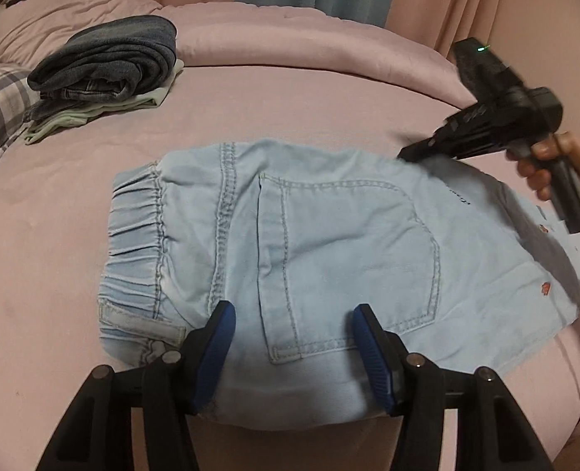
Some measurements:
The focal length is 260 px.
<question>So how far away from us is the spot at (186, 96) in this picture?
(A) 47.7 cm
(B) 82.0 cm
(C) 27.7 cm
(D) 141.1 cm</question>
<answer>(C)</answer>
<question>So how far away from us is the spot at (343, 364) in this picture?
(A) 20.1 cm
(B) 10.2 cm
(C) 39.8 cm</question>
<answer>(B)</answer>
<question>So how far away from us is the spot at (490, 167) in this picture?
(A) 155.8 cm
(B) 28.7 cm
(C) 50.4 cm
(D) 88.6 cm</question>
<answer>(B)</answer>
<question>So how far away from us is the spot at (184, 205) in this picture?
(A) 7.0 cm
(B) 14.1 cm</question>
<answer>(B)</answer>
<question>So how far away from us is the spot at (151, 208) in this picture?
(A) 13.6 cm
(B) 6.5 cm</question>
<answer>(A)</answer>
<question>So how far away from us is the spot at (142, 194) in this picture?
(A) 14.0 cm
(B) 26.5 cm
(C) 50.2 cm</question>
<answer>(A)</answer>
